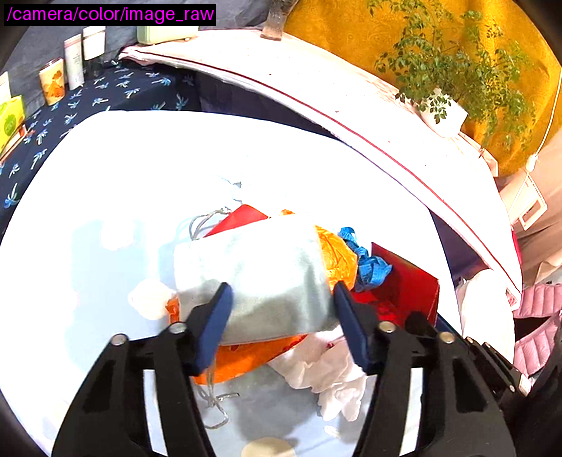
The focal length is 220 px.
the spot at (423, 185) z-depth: 30.1 cm
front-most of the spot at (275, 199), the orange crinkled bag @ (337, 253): the orange crinkled bag @ (337, 253)
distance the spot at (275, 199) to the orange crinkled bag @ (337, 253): 6.8 cm
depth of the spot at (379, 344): 6.8 cm
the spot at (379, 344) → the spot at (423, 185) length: 32.7 cm
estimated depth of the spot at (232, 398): 12.2 cm
